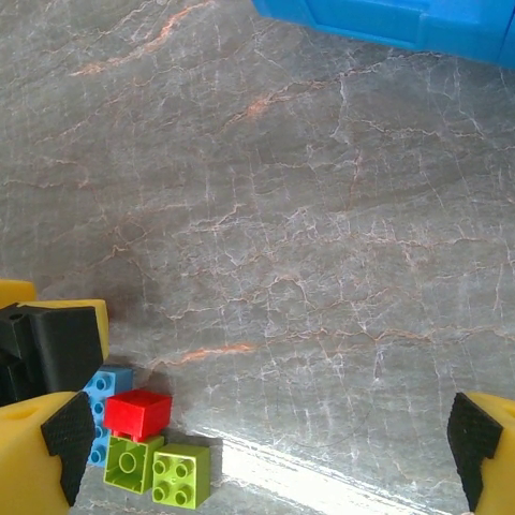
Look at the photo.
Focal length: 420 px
If the blue lego @ (109, 381) were pushed a little toward the left edge of the frame, would it get farther from the centre? -> yes
For someone being photographed and looking back at this camera, is the blue lego @ (109, 381) on their right or left? -> right
